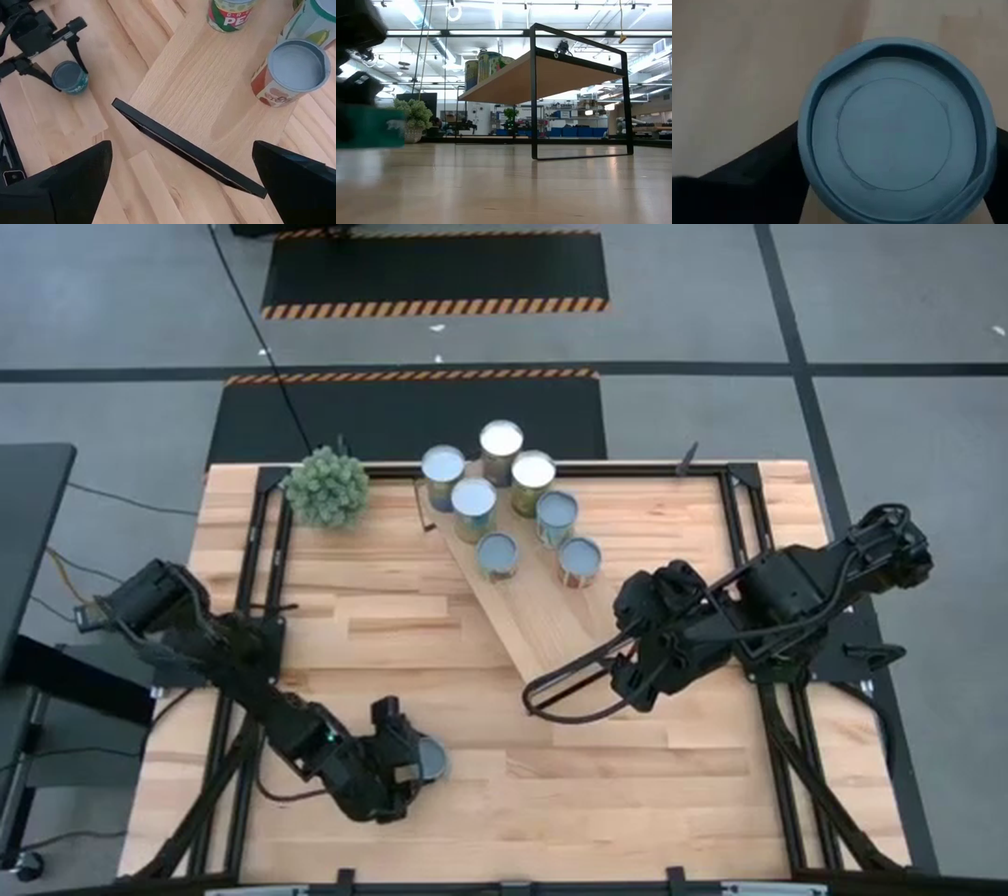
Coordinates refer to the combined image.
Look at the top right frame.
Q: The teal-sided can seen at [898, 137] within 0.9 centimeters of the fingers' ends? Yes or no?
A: No
